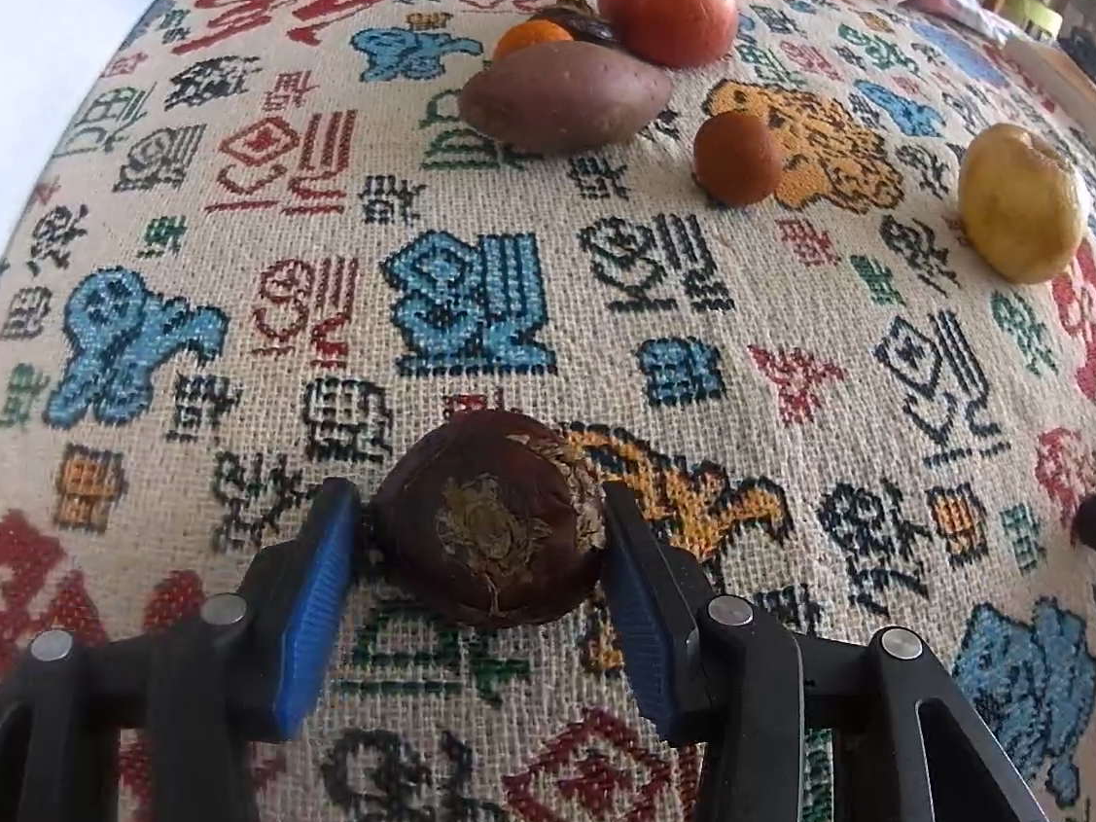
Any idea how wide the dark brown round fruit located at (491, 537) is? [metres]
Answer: Just about 0.042 metres.
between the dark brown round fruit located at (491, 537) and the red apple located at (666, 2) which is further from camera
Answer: That would be the red apple.
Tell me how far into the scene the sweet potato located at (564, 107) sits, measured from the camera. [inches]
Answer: Approximately 6.9 inches.
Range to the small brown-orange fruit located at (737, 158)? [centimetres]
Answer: 17.0 centimetres, roughly.
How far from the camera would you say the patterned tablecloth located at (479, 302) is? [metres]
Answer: Roughly 0.162 metres from the viewpoint.
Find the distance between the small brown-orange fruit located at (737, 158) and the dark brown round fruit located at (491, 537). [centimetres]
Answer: About 14.2 centimetres apart.
